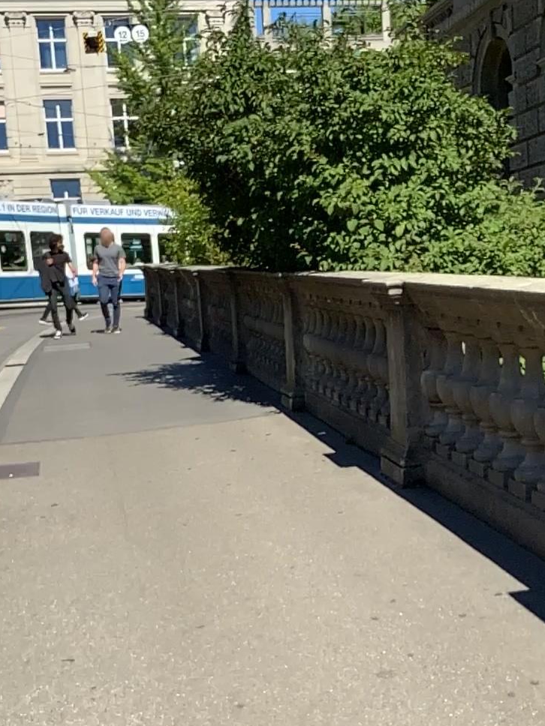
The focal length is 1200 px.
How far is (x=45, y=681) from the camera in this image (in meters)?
3.70

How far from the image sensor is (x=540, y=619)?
396cm

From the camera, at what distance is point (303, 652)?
3.78 m

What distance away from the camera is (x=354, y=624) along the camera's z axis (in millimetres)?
4028
